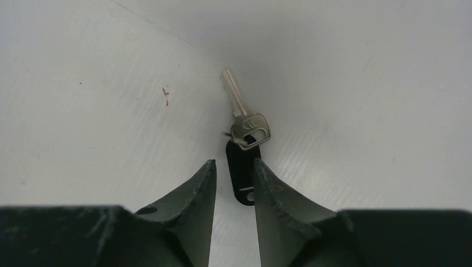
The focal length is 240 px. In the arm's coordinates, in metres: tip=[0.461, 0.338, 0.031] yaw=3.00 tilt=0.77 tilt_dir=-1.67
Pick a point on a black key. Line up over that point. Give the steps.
Black key: at (241, 169)
Where the gripper would land: (234, 162)
Offset right in the picture ≈ 0.004 m
Offset up in the picture ≈ -0.005 m
Picture right, in the arm's axes = (cos(yaw), sin(yaw)) = (cos(3.00), sin(3.00)) = (-0.990, 0.141)
Picture up, in the arm's axes = (-sin(yaw), cos(yaw)) = (-0.141, -0.990)
Move = offset right × picture right + offset up × picture up = 0.004 × (-0.990, 0.141) + (-0.005) × (-0.141, -0.990) = (-0.003, 0.006) m
Goal = tip + move = (0.461, 0.338) + (-0.003, 0.006) = (0.458, 0.344) m
Length of the move = √((-0.003)² + 0.006²) = 0.007 m
Lined up before moving (within 0.02 m)? 0.007 < 0.02, so yes
